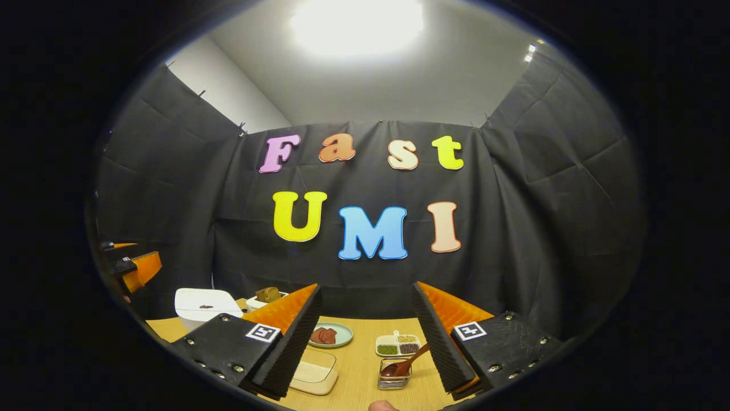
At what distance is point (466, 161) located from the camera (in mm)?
1014

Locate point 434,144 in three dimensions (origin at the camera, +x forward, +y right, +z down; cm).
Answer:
(106.7, 44.1, -46.9)

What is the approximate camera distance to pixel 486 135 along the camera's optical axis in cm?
101.5

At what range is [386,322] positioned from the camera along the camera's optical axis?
2.206ft

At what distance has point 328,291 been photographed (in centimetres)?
83.8

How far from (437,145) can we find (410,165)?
27.3 cm

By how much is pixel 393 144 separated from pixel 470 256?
86.9 centimetres

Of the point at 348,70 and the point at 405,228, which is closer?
the point at 405,228

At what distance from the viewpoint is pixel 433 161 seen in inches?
40.60

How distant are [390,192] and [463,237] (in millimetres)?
485

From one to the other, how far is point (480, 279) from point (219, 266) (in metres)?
1.50

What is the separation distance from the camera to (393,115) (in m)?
2.36

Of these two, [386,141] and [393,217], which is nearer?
[393,217]

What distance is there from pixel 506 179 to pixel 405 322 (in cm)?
101.3

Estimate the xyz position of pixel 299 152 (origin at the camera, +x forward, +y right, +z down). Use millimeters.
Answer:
(1063, -434, -403)

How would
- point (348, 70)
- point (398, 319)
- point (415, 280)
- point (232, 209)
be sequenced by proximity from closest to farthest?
point (398, 319)
point (415, 280)
point (232, 209)
point (348, 70)

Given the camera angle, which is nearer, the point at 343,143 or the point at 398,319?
the point at 398,319

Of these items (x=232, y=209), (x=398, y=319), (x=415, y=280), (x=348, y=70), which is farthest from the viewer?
(x=348, y=70)

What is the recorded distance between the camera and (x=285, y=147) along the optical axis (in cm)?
104.8

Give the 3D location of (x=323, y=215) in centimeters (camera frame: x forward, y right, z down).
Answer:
(95.7, -23.2, 4.3)

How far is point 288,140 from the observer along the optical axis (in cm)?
106.4

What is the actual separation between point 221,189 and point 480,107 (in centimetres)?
302.8

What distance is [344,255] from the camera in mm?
890
